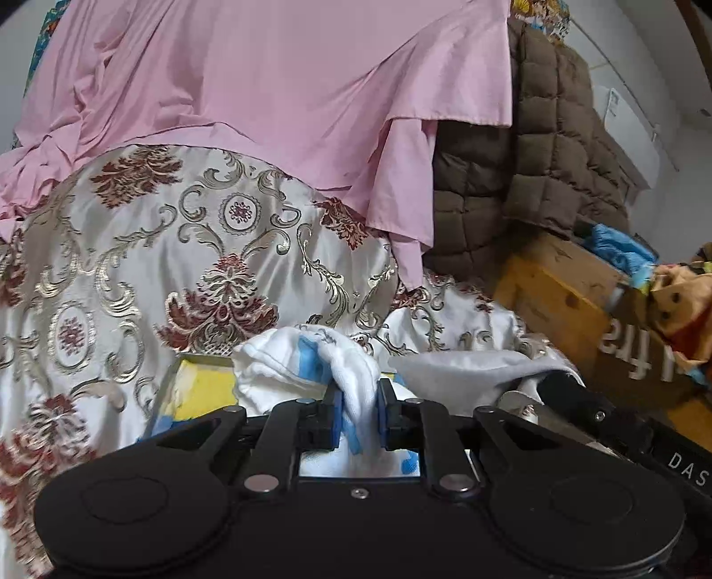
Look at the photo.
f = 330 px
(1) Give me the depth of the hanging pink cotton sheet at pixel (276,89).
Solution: 681mm.
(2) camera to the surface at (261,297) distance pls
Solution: 433mm.
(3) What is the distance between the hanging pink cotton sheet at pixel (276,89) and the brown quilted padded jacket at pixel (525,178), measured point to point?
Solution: 616mm.
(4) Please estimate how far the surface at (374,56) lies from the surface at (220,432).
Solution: 951mm.
